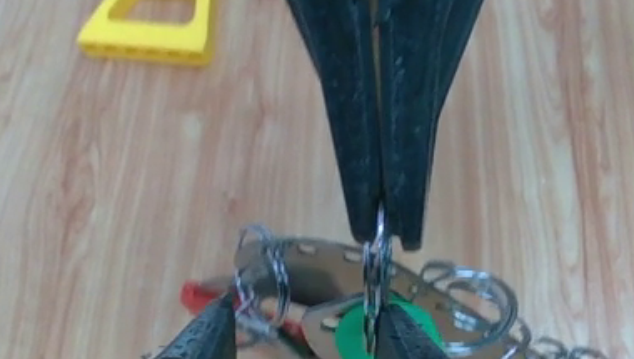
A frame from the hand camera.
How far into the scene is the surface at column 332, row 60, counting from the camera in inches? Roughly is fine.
~5 in
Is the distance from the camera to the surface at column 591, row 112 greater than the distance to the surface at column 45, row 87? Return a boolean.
false
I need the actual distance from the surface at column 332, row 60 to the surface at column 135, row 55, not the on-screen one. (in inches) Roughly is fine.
~16 in
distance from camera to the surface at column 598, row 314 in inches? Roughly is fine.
~14 in
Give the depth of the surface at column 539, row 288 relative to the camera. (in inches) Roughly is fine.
~14 in
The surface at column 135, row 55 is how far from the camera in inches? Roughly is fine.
~19 in
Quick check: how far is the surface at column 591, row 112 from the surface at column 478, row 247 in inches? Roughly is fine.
~4 in
